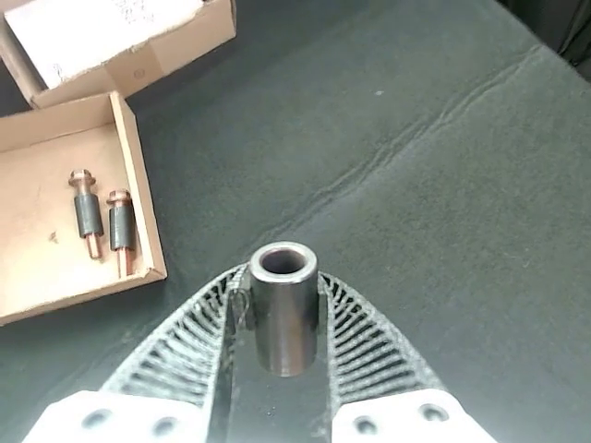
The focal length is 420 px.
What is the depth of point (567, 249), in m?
0.338
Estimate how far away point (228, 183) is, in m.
0.361
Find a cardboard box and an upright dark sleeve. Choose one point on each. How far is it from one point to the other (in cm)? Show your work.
Cardboard box: at (36, 268), depth ≈ 33.4 cm
Upright dark sleeve: at (285, 323), depth ≈ 11.9 cm
Difference in the image plane ≈ 20.1 cm
Depth difference = 33.4 - 11.9 = 21.5 cm
Total distance = sqrt(difference in the image plane^2 + depth difference^2) = sqrt(20.1^2 + 21.5^2) = 29.4 cm
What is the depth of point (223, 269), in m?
0.338
